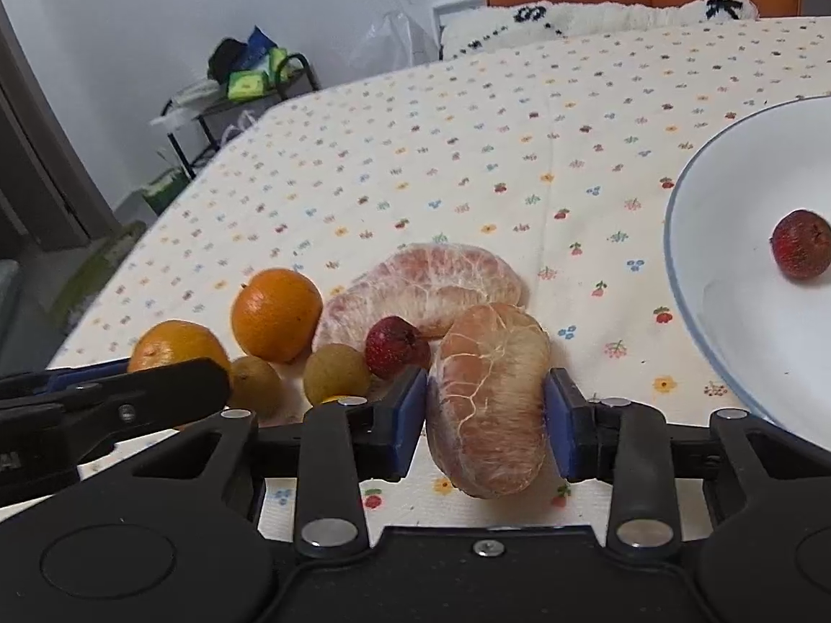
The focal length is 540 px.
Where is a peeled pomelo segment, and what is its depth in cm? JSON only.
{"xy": [491, 397], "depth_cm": 12.4}
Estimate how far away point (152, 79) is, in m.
1.94
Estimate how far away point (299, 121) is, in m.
0.47
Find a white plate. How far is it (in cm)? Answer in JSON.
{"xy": [726, 178], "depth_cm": 20.3}
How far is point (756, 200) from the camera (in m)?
0.20
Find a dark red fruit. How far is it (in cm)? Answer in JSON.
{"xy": [803, 243], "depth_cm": 17.1}
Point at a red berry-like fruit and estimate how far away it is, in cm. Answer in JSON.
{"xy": [394, 343], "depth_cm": 19.7}
